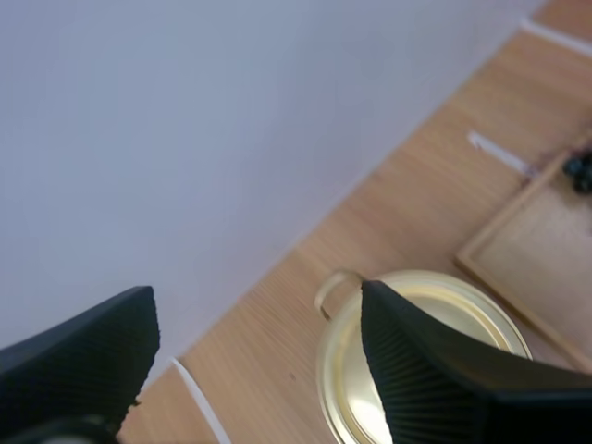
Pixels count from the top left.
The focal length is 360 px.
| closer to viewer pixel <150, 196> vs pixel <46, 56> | pixel <46, 56> |
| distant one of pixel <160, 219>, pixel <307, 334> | pixel <307, 334> |
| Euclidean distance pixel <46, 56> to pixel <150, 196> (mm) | 109 |
